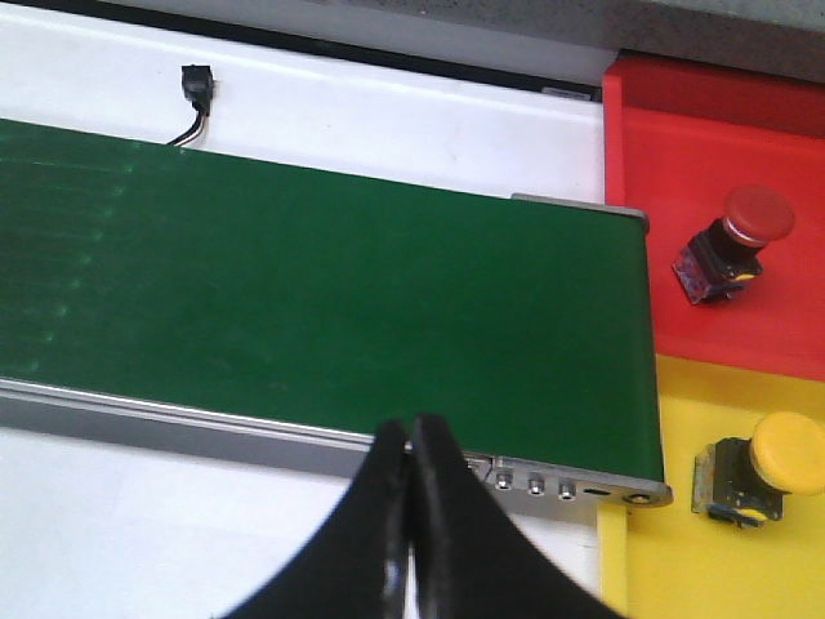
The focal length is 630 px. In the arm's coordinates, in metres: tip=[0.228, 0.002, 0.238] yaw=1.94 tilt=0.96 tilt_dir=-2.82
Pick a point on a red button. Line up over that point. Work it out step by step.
Red button: pixel (735, 237)
Spot straight below the gripper: (401, 608)
Error right in the image ≈ 0.189 m
Error up in the image ≈ 0.190 m
Image right, in the arm's axes = (cos(yaw), sin(yaw)) = (cos(1.94), sin(1.94)) = (-0.361, 0.933)
Image up, in the arm's axes = (-sin(yaw), cos(yaw)) = (-0.933, -0.361)
Move = error right × image right + error up × image up = 0.189 × (-0.361, 0.933) + 0.190 × (-0.933, -0.361) = (-0.245, 0.108) m
New position = tip + move = (0.228, 0.002) + (-0.245, 0.108) = (-0.017, 0.110) m
Distance to move = √((-0.245)² + 0.108²) = 0.268 m
Lined up already (within 0.02 m)? 0.268 ≥ 0.02, so no
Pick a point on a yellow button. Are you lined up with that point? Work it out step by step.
Yellow button: pixel (767, 468)
Spot straight below the gripper: (401, 608)
Error right in the image ≈ 0.161 m
Error up in the image ≈ 0.055 m
Image right, in the arm's axes = (cos(yaw), sin(yaw)) = (cos(1.94), sin(1.94)) = (-0.361, 0.933)
Image up, in the arm's axes = (-sin(yaw), cos(yaw)) = (-0.933, -0.361)
Move = error right × image right + error up × image up = 0.161 × (-0.361, 0.933) + 0.055 × (-0.933, -0.361) = (-0.109, 0.130) m
New position = tip + move = (0.228, 0.002) + (-0.109, 0.130) = (0.119, 0.132) m
Distance to move = √((-0.109)² + 0.130²) = 0.170 m
Lined up (within 0.02 m)? 0.170 ≥ 0.02, so no
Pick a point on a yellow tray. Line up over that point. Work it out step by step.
Yellow tray: pixel (696, 568)
Spot straight below the gripper: (401, 608)
Error right in the image ≈ 0.152 m
Error up in the image ≈ 0.028 m
Image right, in the arm's axes = (cos(yaw), sin(yaw)) = (cos(1.94), sin(1.94)) = (-0.361, 0.933)
Image up, in the arm's axes = (-sin(yaw), cos(yaw)) = (-0.933, -0.361)
Move = error right × image right + error up × image up = 0.152 × (-0.361, 0.933) + 0.028 × (-0.933, -0.361) = (-0.081, 0.132) m
New position = tip + move = (0.228, 0.002) + (-0.081, 0.132) = (0.147, 0.134) m
Distance to move = √((-0.081)² + 0.132²) = 0.155 m
Lined up already (within 0.02 m)? 0.155 ≥ 0.02, so no
